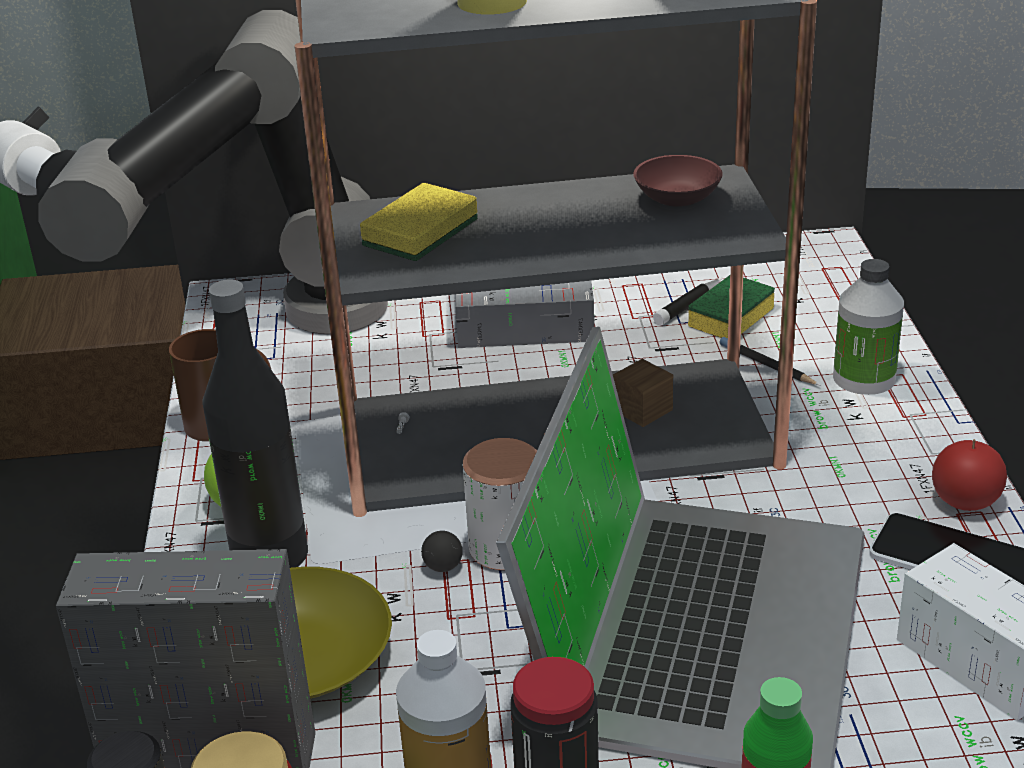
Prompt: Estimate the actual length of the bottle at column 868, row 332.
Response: ~15 cm.

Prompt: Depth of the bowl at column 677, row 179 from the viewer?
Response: ~159 cm.

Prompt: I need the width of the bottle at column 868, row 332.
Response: ~7 cm.

